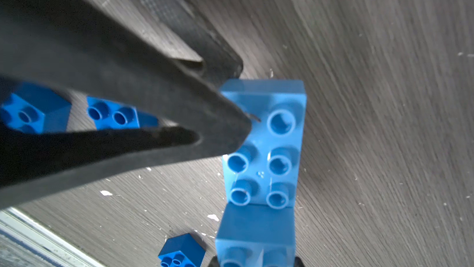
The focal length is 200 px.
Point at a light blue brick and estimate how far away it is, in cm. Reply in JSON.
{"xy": [254, 241], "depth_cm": 7.4}
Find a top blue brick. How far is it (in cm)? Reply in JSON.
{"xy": [260, 169], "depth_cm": 7.8}
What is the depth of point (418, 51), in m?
0.101
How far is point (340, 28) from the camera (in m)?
0.101
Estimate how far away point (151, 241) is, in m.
0.214
